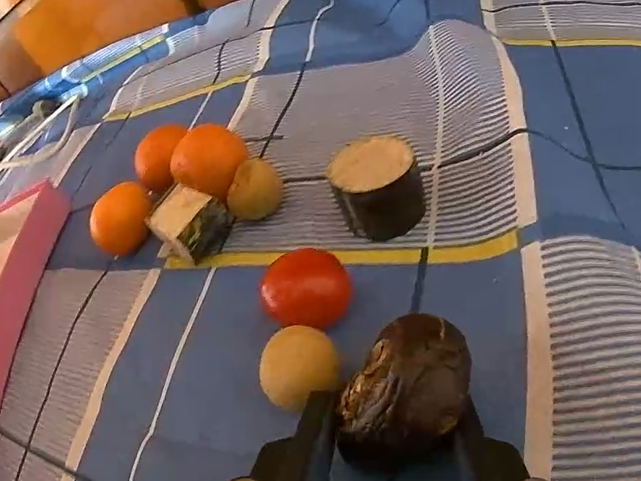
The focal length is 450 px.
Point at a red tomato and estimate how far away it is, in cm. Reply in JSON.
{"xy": [304, 287], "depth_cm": 14.5}
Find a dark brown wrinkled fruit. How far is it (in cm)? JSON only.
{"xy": [409, 396], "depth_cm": 9.9}
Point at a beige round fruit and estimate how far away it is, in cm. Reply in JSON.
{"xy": [298, 368], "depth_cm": 13.0}
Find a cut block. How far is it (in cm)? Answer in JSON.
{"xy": [193, 221], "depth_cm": 17.8}
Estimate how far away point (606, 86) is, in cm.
19.7
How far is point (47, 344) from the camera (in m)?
0.19
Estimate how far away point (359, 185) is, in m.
0.16
